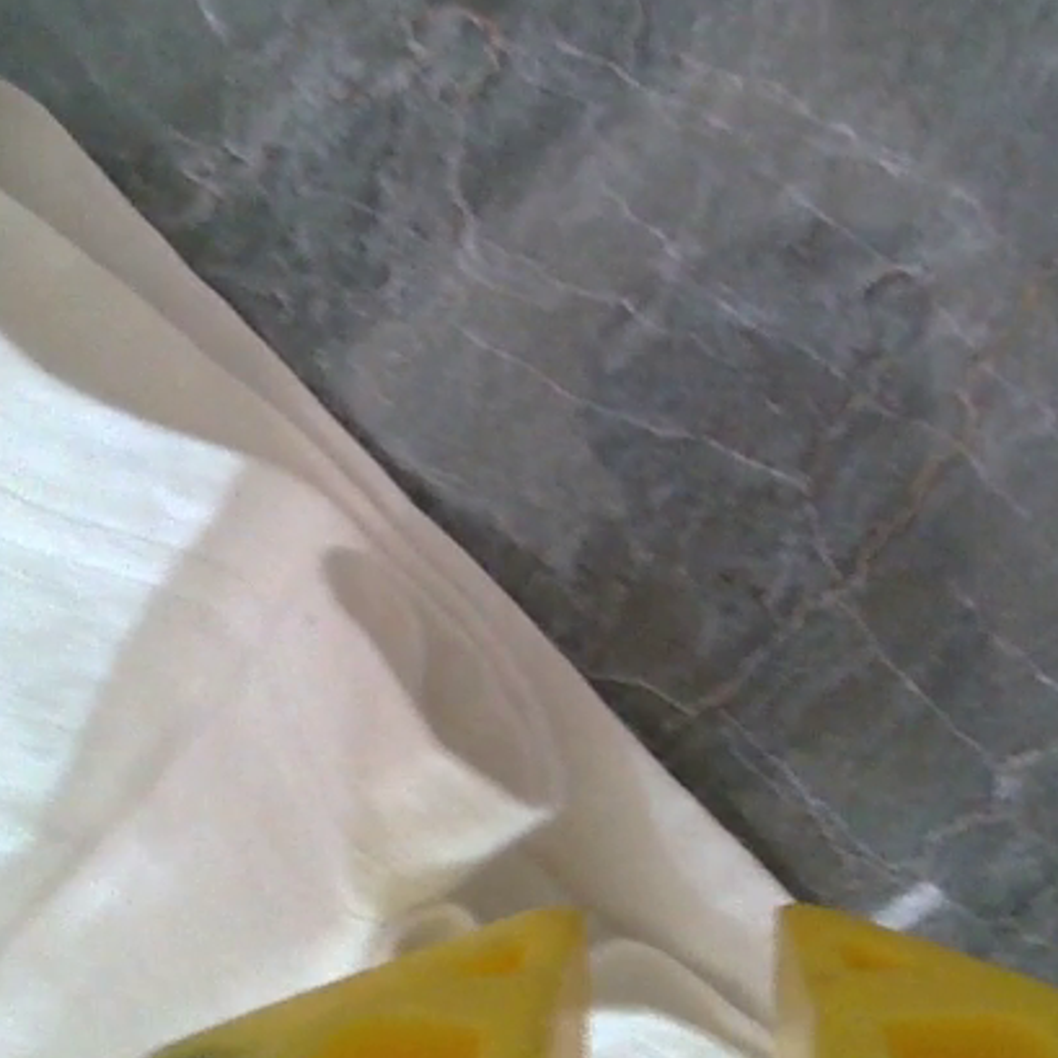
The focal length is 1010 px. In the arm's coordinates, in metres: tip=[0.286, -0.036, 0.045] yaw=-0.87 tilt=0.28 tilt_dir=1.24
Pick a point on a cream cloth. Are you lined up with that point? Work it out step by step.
Cream cloth: pixel (200, 733)
Spot straight below the gripper: (721, 803)
Gap right in the picture ≈ -0.063 m
Gap up in the picture ≈ 0.010 m
Picture right, in the arm's axes = (cos(yaw), sin(yaw)) = (cos(-0.87), sin(-0.87)) = (0.645, -0.764)
Picture up, in the arm's axes = (-sin(yaw), cos(yaw)) = (0.764, 0.645)
Move = gap right · picture right + gap up · picture up = -0.063 · (0.645, -0.764) + 0.010 · (0.764, 0.645) = (-0.033, 0.055) m
New position = tip + move = (0.286, -0.036) + (-0.033, 0.055) = (0.253, 0.019) m
Length of the move = √((-0.033)² + 0.055²) = 0.064 m
Lined up (within 0.02 m)? 0.064 ≥ 0.02, so no
